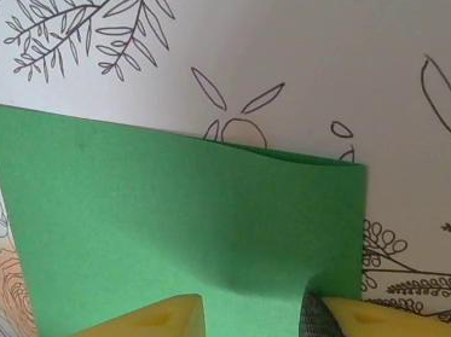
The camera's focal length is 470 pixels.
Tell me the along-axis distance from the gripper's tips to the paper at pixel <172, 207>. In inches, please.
0.5 in.
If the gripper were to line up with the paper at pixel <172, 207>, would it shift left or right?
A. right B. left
B.
